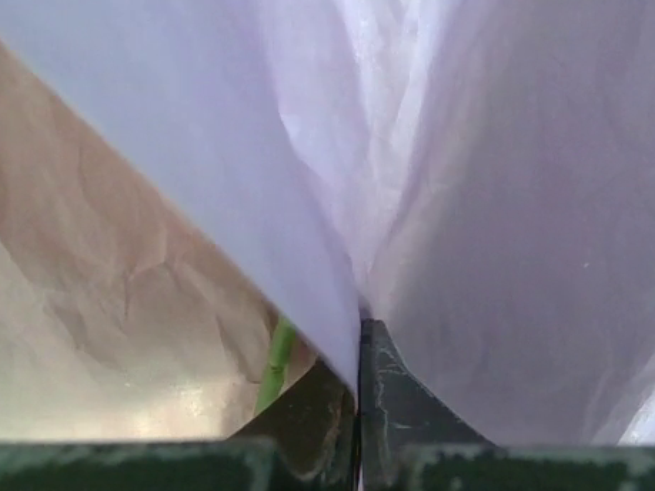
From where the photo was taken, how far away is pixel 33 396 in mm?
132

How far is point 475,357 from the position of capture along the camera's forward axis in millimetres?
181

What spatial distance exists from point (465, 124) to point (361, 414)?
0.090 metres

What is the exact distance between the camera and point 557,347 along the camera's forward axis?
0.192 metres

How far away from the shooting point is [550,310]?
0.607 feet

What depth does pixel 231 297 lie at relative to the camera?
142 mm

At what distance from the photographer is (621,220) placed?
18.6 centimetres

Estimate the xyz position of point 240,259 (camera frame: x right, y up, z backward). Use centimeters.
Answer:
(-1.9, -0.3, -13.9)

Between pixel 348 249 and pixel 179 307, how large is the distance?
43 millimetres

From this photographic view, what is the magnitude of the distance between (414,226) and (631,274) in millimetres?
87

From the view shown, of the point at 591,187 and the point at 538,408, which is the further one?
the point at 538,408

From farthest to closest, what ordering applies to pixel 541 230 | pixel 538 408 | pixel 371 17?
pixel 538 408 → pixel 541 230 → pixel 371 17

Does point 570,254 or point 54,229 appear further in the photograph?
point 570,254

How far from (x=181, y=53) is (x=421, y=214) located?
0.070 m

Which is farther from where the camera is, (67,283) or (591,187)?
(591,187)

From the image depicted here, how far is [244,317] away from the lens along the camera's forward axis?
145 millimetres

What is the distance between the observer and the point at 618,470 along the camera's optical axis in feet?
0.103

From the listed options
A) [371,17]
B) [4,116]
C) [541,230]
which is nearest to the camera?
[4,116]

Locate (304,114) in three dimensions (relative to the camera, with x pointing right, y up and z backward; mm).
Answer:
(-5, 29, -135)

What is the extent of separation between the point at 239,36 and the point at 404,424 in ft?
0.272

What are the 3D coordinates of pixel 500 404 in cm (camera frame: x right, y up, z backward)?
(5.6, -5.1, -19.2)

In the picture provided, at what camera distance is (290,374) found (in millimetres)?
152

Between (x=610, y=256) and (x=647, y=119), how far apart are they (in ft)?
0.142
